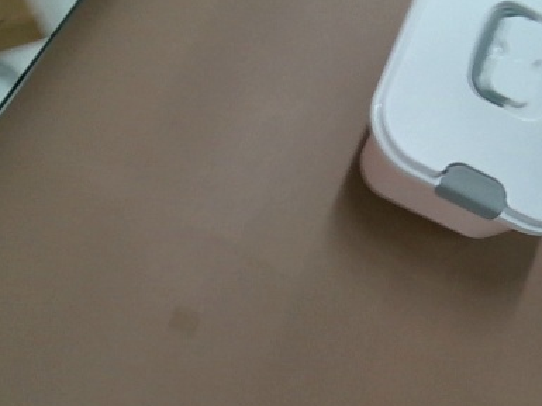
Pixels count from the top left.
Operator: Quick one: depth of the point at 449,287?
Robot: Measured from the camera, the point at 449,287 is 24.8 inches away.
Operator: The point at 87,405 is how far from the camera?
Robot: The distance between the lens and the point at 87,405 is 21.7 inches.
Operator: Depth reading at the point at 352,313?
Robot: The point at 352,313 is at a depth of 24.0 inches.
